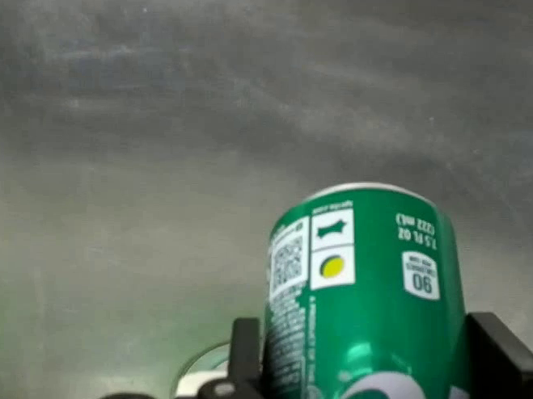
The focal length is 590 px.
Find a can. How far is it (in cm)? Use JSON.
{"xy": [366, 296], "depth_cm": 14.1}
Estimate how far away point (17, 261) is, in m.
0.290
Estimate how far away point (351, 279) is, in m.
0.144
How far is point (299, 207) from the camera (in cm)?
16.5
